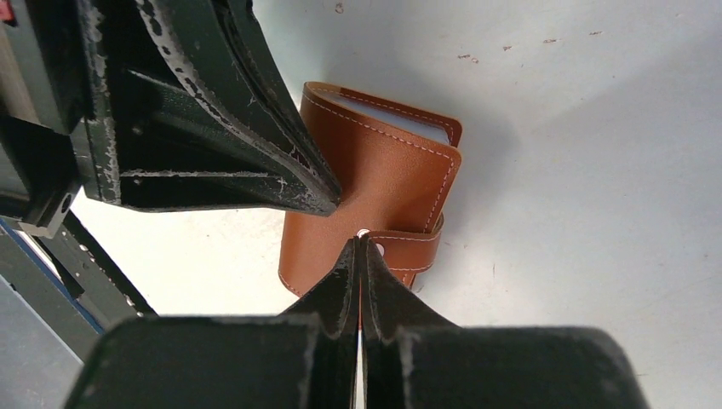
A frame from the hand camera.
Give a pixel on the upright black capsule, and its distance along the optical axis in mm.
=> This image doesn't seem to have an upright black capsule in it.
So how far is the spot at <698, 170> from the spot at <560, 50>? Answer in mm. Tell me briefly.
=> I'd say 71 mm.
